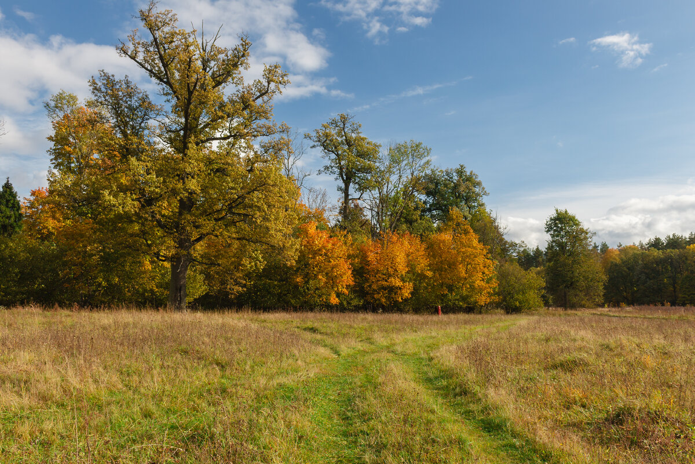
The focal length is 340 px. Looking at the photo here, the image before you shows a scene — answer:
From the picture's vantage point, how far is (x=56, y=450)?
175 inches

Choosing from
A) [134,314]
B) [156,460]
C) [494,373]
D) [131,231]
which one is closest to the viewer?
[156,460]

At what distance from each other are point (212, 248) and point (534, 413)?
18.9 metres

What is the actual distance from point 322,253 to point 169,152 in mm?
13006

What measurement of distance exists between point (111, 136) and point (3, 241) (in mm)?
11035

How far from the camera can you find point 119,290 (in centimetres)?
2483

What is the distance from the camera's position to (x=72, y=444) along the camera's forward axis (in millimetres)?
4602

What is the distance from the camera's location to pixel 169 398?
6383 mm

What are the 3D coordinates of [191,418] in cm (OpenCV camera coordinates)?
(-262, 313, 571)

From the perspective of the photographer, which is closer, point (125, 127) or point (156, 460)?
point (156, 460)

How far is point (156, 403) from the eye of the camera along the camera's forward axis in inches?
244

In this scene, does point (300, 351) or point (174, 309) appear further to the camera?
point (174, 309)

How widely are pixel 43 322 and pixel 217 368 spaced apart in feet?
27.1

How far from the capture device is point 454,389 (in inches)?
321

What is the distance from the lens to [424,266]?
32188 mm

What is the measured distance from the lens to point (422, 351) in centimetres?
1256

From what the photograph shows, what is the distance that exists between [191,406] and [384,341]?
9168 millimetres

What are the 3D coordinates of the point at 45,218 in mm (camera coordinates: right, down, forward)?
(-21909, -945, 24641)

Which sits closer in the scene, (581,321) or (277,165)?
(277,165)

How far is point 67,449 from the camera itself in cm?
449

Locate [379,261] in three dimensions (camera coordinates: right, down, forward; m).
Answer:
(2.88, 2.62, 30.44)

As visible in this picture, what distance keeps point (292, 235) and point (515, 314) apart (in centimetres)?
2309

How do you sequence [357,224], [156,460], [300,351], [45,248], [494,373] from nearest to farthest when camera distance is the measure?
[156,460] → [494,373] → [300,351] → [45,248] → [357,224]
